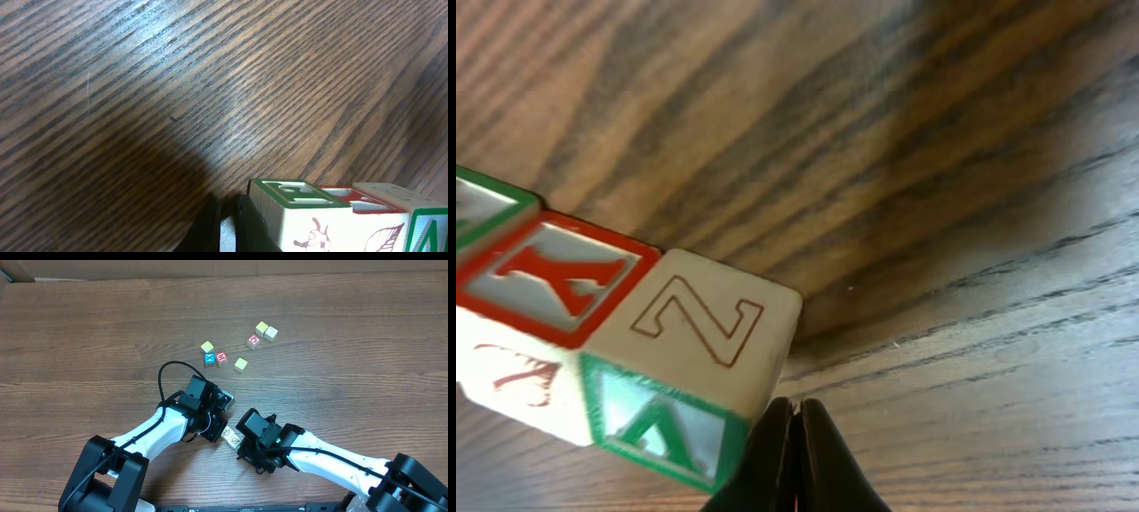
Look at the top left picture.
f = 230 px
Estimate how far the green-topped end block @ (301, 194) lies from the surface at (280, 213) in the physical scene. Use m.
0.016m
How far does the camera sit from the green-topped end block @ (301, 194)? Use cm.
9.0cm
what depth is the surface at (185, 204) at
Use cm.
9.4cm
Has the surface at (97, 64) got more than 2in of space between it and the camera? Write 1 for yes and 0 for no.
1
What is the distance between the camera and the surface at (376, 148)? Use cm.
12.3cm
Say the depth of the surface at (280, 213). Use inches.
3.1in
